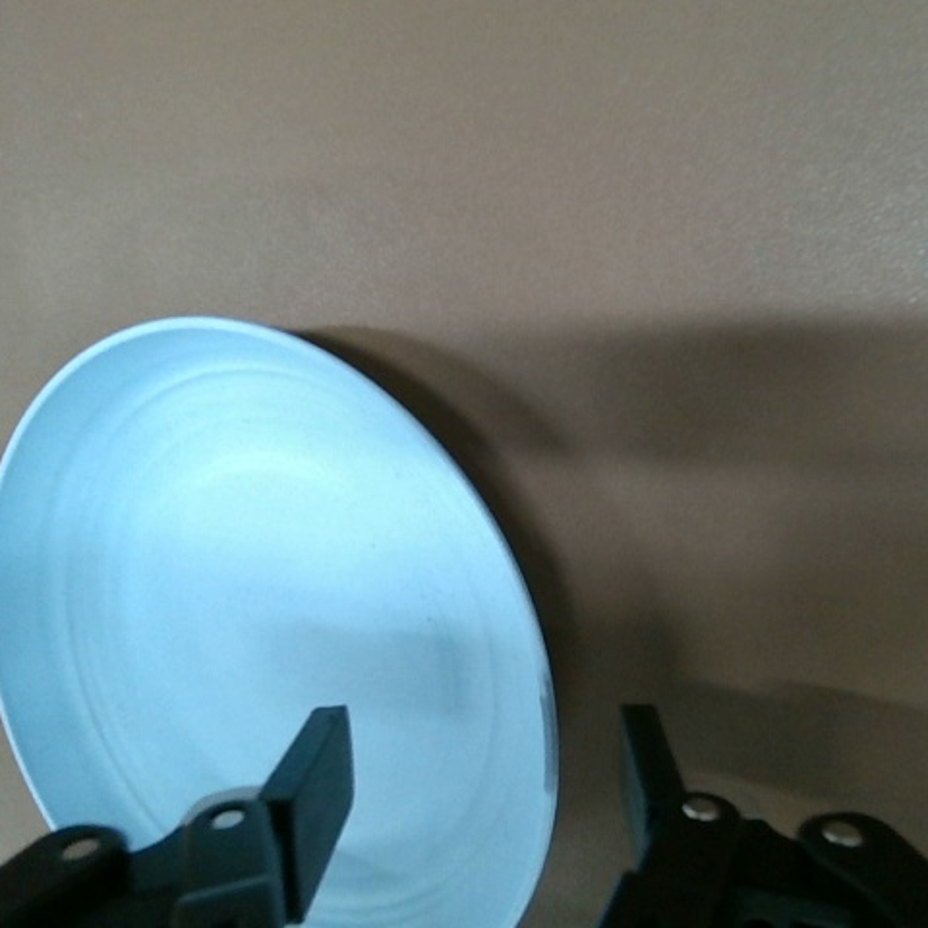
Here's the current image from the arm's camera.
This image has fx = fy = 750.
gripper aim correction toward the light blue plate located at (232, 542) (centimetres; use signs: + is right and up):
[-7.9, +3.0]
end effector to the light blue plate located at (232, 542) axial (centimetres):
6.5
